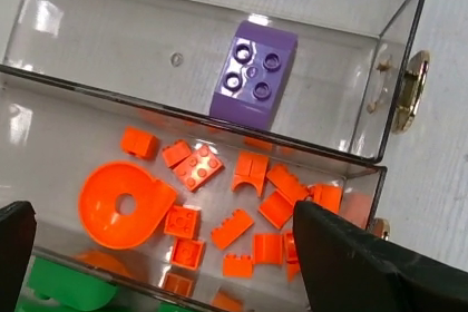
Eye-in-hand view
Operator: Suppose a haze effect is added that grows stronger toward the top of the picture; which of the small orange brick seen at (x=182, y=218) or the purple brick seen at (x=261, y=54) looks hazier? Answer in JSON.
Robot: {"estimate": "the purple brick"}
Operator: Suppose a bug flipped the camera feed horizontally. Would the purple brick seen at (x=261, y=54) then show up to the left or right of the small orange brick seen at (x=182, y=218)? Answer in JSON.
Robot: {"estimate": "left"}
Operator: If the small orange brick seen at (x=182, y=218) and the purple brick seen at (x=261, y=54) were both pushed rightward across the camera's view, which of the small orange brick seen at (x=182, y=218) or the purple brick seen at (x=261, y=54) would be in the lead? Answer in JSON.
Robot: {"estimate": "the purple brick"}
